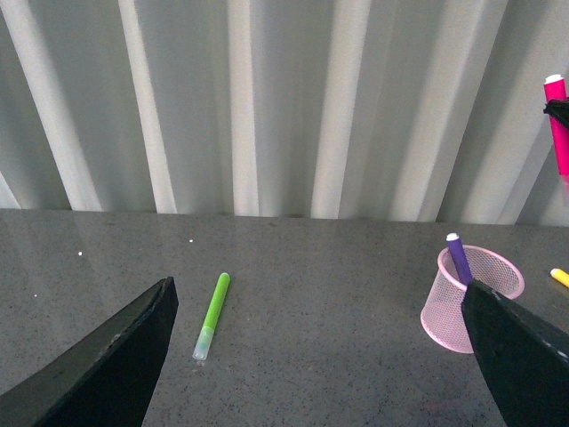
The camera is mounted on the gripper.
- Give the distance from the end effector fingertips to the pink pen. Use inches.
- 13.0 inches
